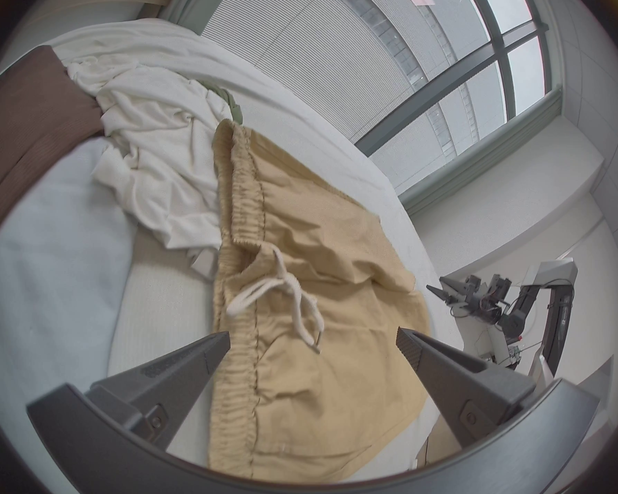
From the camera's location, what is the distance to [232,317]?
10.9cm

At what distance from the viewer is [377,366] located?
0.214 m

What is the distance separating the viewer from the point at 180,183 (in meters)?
0.118

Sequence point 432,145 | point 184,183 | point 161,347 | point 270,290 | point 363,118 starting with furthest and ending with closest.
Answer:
1. point 432,145
2. point 363,118
3. point 270,290
4. point 184,183
5. point 161,347

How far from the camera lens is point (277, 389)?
10.7 centimetres

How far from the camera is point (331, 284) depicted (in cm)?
22.2

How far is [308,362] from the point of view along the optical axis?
0.493ft

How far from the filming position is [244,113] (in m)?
0.295

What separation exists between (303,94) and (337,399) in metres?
1.358

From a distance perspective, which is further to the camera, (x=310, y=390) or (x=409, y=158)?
(x=409, y=158)

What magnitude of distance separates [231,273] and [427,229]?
218.9cm

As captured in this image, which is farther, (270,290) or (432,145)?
(432,145)

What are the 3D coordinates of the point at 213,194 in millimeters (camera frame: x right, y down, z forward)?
(-83, -45, 140)

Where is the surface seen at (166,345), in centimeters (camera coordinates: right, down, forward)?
(-9.4, 6.6, 9.0)

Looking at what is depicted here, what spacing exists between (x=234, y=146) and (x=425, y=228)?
217.8 cm

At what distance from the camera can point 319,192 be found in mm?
334

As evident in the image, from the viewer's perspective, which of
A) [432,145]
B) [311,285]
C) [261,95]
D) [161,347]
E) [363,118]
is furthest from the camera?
[432,145]

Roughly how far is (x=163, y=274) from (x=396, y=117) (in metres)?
1.579

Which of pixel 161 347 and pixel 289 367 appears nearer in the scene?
pixel 161 347

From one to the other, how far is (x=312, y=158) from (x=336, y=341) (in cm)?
38.4

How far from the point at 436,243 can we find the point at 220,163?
7.050 ft

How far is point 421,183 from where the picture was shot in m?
1.566

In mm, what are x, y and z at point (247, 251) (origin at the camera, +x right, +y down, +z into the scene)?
(-49, 4, 138)
